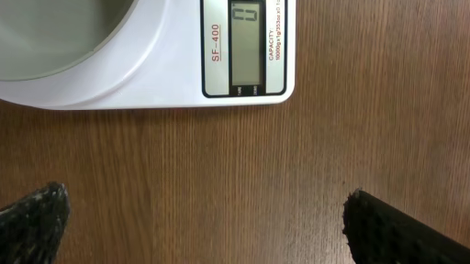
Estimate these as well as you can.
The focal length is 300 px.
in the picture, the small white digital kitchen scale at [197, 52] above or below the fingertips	Above.
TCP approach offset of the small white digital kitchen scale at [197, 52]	10.8 centimetres.
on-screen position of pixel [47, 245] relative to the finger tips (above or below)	Below.
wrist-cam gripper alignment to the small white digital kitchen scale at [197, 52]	Left 0.8 centimetres, up 1.7 centimetres.
